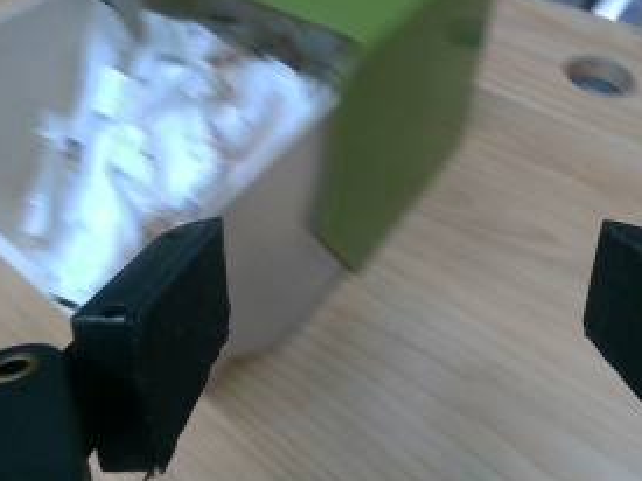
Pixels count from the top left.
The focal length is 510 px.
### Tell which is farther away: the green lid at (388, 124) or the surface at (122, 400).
green lid at (388, 124)

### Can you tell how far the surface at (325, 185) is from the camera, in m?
0.190

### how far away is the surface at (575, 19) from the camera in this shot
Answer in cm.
40.1

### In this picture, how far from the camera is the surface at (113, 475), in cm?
20.4

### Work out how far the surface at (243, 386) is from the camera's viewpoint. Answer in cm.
22.3

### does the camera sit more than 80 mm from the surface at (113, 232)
yes

